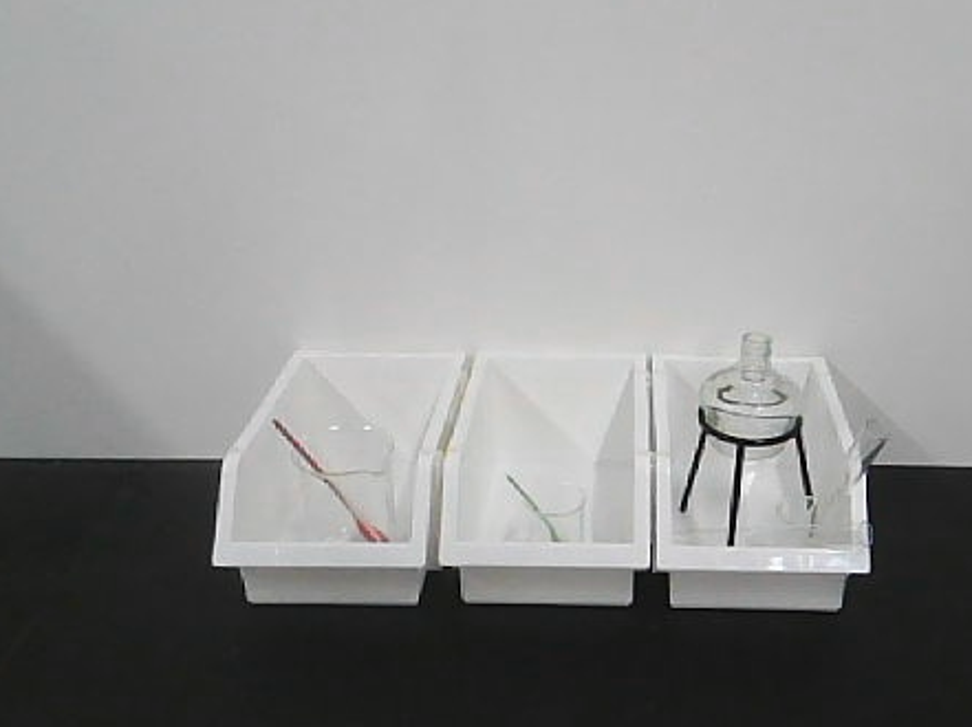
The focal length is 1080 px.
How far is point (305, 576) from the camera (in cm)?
80.7
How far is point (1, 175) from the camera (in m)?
0.914
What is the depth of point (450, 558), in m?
0.791
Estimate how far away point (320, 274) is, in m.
0.939
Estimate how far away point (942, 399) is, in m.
0.984
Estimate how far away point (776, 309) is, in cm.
94.7
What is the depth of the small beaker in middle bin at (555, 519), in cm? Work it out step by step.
Edge pixels: (521, 519), (589, 519)
Physical span: about 5.9 cm
Span in pixels = 589 - 521 = 68 px
Depth = focal length * physical span / span in pixels = 1080 * 5.9 / 68 = 93.7 cm
